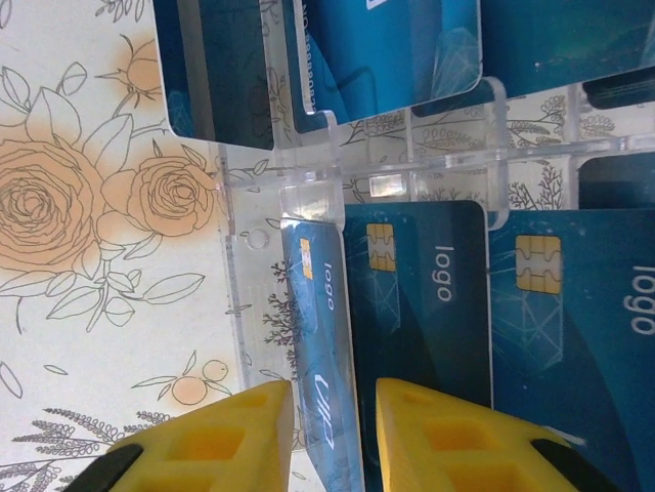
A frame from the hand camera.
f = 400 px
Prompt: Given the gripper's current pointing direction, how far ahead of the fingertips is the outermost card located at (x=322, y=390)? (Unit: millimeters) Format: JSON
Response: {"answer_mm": 14}

